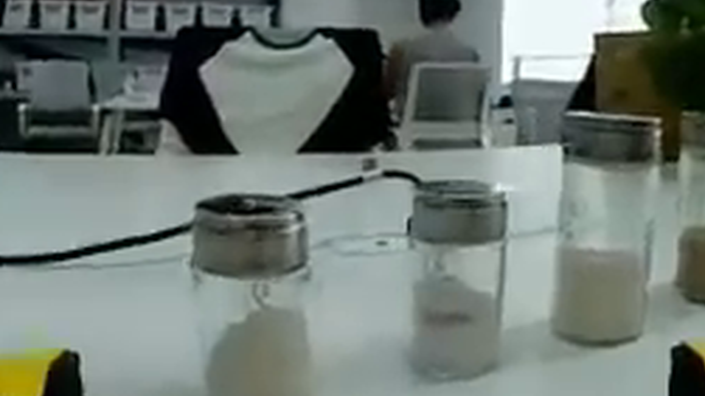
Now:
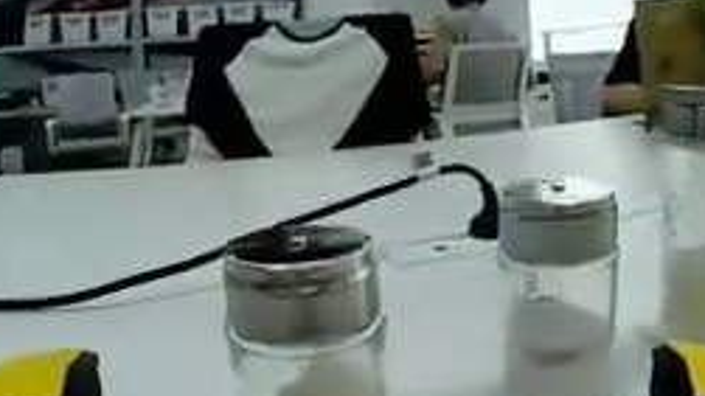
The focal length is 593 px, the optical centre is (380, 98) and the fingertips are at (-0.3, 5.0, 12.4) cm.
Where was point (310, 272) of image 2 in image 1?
[257, 221]
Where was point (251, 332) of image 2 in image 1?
[210, 265]
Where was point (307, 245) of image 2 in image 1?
[256, 206]
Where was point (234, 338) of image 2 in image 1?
[195, 272]
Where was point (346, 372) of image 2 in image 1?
[280, 312]
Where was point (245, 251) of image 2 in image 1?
[209, 206]
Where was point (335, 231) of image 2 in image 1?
[279, 200]
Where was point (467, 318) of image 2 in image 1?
[385, 291]
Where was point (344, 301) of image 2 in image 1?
[281, 246]
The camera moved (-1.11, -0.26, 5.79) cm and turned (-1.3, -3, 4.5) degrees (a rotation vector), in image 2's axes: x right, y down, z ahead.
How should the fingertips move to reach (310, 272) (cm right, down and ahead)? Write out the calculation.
Match in image 1: (257, 221)
Lens distortion: small
With the camera's turn undone = (257, 221) rotated by (1.3, 3, -4.5) degrees = (299, 214)
Shift in y = 214 - 272 = -58 px
Pixels from centre = 214 - 98 = 116 px
Depth = (focal length * move down - pixels from centre * move ahead) / shift = (593 * (-0.26) - 116 * 5.79) / (-58) = (-154.18 - 671.64) / (-58) = -825.82 / (-58) = 14.2 cm
Right of the camera = (x - centre x) * depth / focal length = (310 - 380) * 14.2 / 593 = -1.7 cm
Down from the camera = (y - centre y) * depth / focal length = (272 - 98) * 14.2 / 593 = 4.2 cm
From the fingertips = (right, down, depth) - fingertips = (-1.7, 4.2, 14.2) - (-0.3, 5.0, 12.4) = (-1.4, -0.8, 1.8) cm
If I closed now, would that point be between the fingertips? no
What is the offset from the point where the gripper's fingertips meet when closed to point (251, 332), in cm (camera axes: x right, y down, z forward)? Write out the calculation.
Match in image 1: (210, 265)
Lens distortion: large, but it mostly cancels out here
With the camera's turn undone = (210, 265) rotated by (1.3, 3, -4.5) degrees = (257, 260)
Shift in y = 260 - 332 = -72 px
Pixels from centre = 260 - 98 = 162 px
Depth = (focal length * move down - pixels from centre * move ahead) / shift = (593 * (-0.26) - 162 * 5.79) / (-72) = (-154.18 - 937.98) / (-72) = -1092.16 / (-72) = 15.2 cm
Right of the camera ~ -3.6 cm
Down from the camera ~ 6.4 cm
From the fingertips = (right, down, depth) - fingertips = (-3.6, 6.4, 15.2) - (-0.3, 5.0, 12.4) = (-3.3, 1.4, 2.8) cm
If I closed now, would that point be between the fingertips? no
